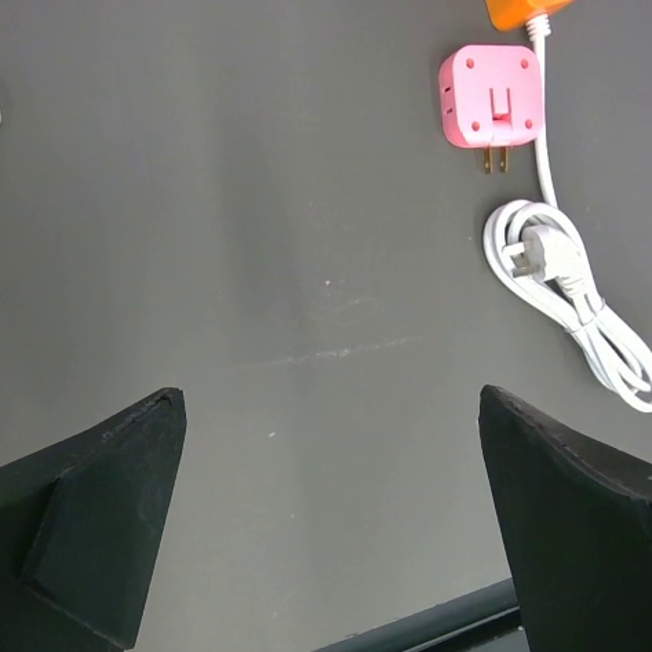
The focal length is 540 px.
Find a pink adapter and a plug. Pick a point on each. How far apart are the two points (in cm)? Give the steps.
Pink adapter: pixel (490, 83), depth ≈ 31.9 cm
Plug: pixel (510, 19), depth ≈ 32.8 cm
Difference across the image ≈ 4.6 cm
Depth difference = 32.8 − 31.9 = 0.9 cm
Total distance = √(difference across the image² + depth difference²) = √(4.6² + 0.9²) = 4.7 cm
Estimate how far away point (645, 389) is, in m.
0.375
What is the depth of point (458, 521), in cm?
36.1
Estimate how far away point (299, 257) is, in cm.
30.6
